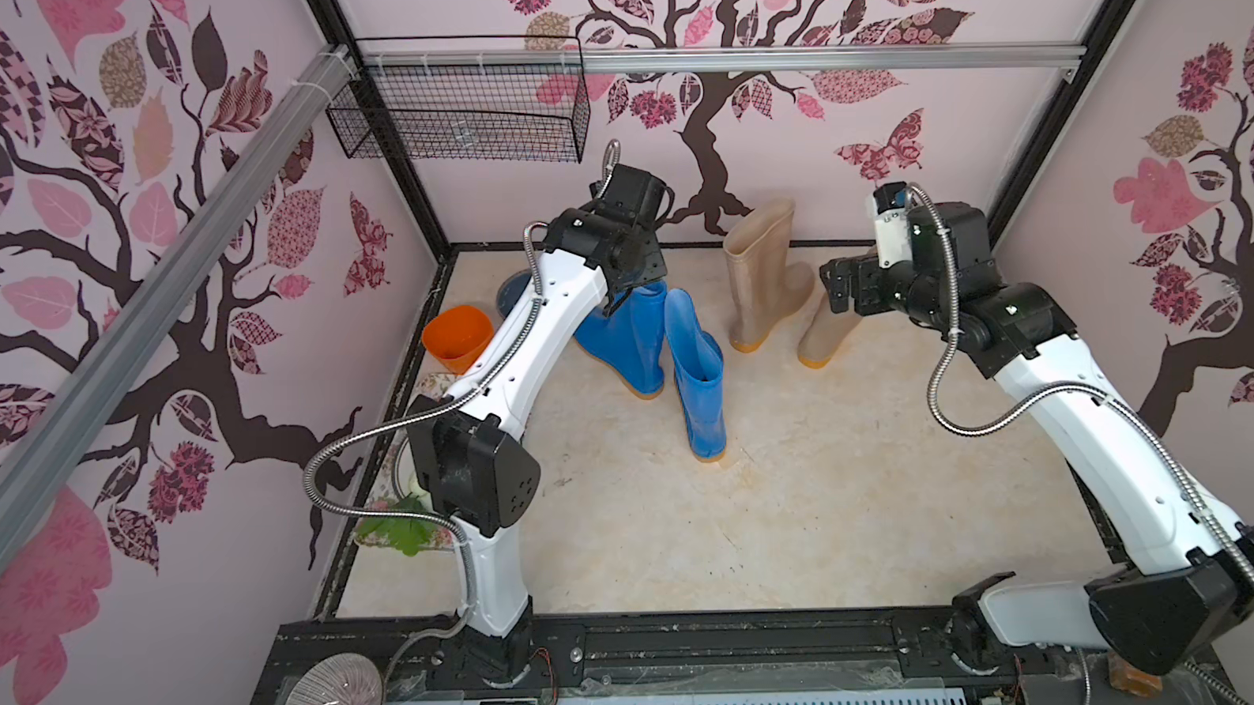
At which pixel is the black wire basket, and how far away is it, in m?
(420, 96), 0.966 m
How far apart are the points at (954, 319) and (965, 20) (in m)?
0.651
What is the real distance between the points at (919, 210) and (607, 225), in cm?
31.1
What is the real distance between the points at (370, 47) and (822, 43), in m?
0.740
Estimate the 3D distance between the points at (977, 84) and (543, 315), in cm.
90.6
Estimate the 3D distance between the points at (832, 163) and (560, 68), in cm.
54.6
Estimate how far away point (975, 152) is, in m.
1.145
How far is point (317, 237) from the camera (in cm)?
86.6
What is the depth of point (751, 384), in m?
1.022
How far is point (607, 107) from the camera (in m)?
1.035
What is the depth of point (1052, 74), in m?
1.004
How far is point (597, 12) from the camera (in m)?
0.899
